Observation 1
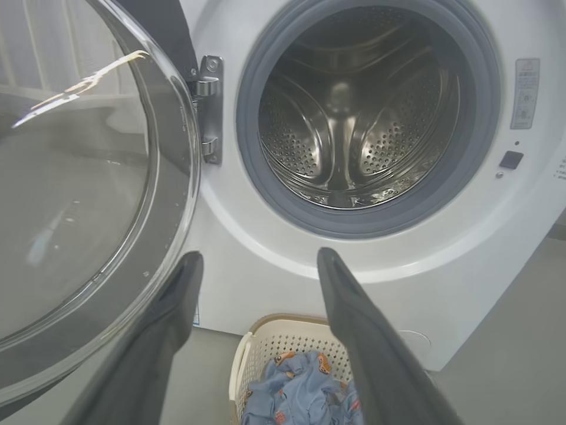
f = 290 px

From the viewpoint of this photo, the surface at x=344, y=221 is 45.5 cm away.
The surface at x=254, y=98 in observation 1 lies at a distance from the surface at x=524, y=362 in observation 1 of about 80.2 cm.
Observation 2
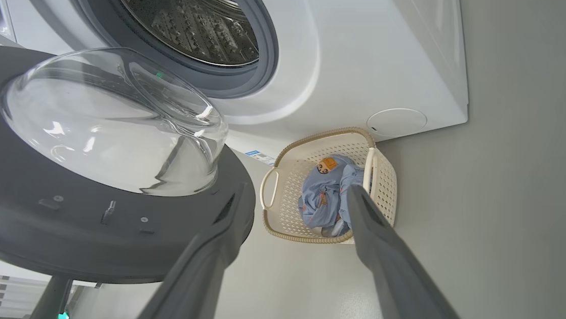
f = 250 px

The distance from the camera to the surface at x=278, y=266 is 67.2 cm.
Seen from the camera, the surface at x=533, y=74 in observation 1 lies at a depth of 32.5 cm.
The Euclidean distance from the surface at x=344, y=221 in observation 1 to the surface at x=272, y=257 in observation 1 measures 13.1 cm.
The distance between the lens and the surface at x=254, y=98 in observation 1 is 36.4 cm.
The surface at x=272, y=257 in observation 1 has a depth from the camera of 48.4 cm.
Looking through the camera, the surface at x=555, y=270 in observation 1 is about 98.9 cm away.
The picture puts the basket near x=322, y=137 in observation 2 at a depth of 54.6 cm.
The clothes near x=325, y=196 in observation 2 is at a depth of 53.2 cm.
